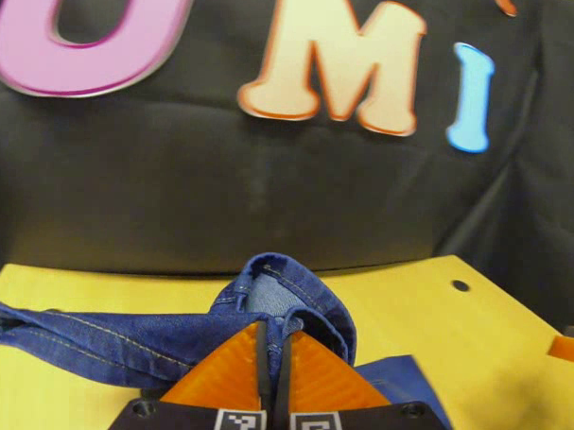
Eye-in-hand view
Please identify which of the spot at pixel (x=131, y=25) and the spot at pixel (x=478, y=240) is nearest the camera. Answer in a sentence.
Of the spot at pixel (x=478, y=240) and the spot at pixel (x=131, y=25), the one nearer the lens is the spot at pixel (x=131, y=25).
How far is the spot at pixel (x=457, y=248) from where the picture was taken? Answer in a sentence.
In camera coordinates, the spot at pixel (x=457, y=248) has a depth of 58.5 centimetres.
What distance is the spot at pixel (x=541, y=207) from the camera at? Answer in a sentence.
By my estimate, the spot at pixel (x=541, y=207) is 50.3 centimetres from the camera.
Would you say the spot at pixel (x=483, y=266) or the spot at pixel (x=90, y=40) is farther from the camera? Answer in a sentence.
Of the spot at pixel (x=483, y=266) and the spot at pixel (x=90, y=40), the more remote from the camera is the spot at pixel (x=483, y=266).
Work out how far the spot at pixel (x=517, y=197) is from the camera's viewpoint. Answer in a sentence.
The distance from the camera to the spot at pixel (x=517, y=197) is 53.2 centimetres.
